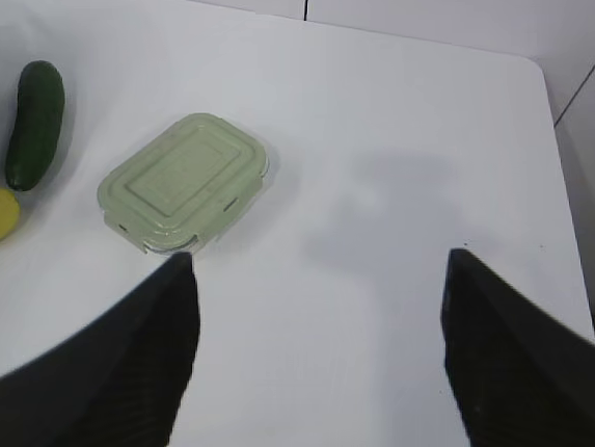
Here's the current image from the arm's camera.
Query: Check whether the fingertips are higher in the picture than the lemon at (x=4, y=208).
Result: no
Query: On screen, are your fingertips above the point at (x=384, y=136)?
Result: no
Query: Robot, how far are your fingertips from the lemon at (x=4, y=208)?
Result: ~42.9 cm
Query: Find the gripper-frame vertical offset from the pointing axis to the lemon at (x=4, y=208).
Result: 13.6 cm down
